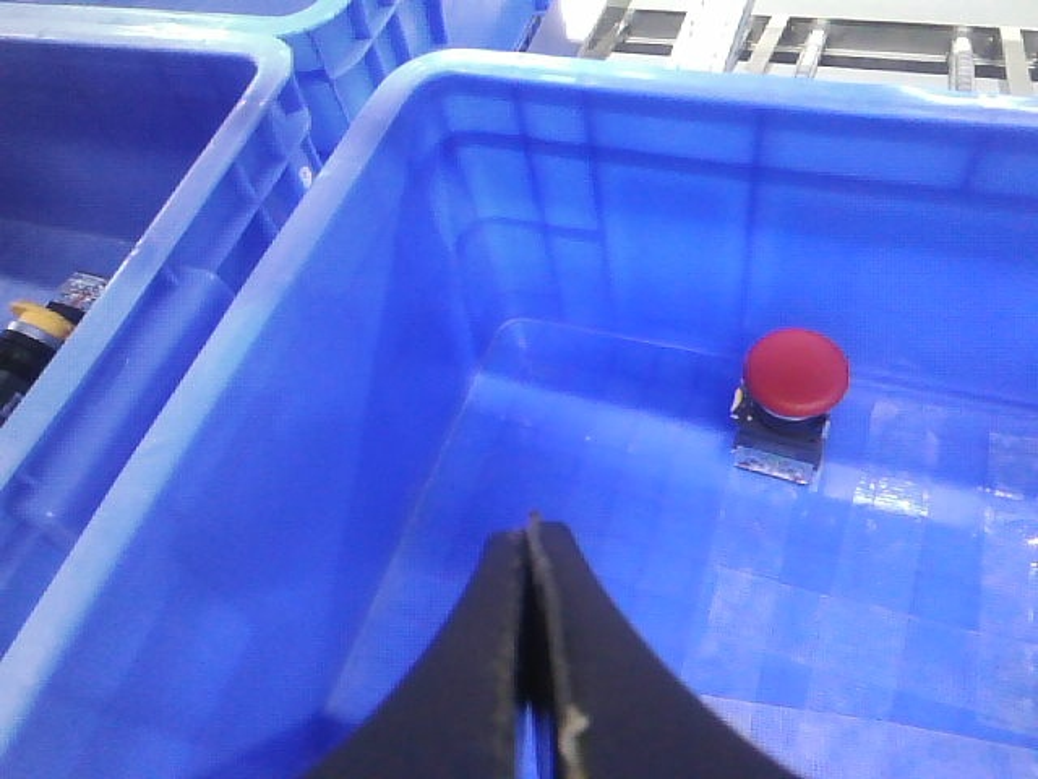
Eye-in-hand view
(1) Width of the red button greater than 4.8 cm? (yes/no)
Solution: no
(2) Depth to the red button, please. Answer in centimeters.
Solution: 29.3 cm
